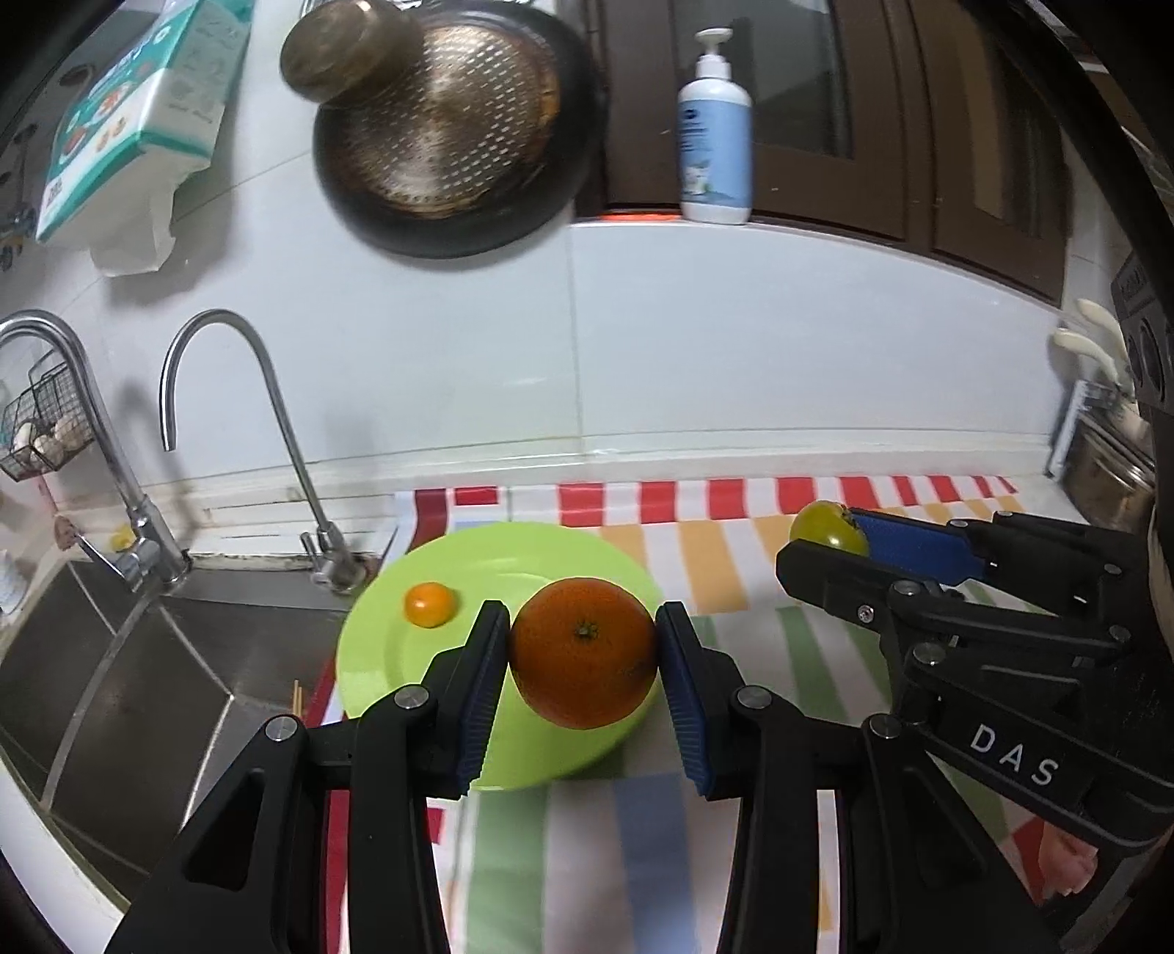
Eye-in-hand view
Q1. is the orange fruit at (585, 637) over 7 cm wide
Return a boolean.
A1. false

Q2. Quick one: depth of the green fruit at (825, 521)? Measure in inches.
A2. 5.2

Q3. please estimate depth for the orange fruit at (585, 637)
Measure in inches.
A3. 3.9

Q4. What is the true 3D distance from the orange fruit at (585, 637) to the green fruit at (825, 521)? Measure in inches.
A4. 3.5

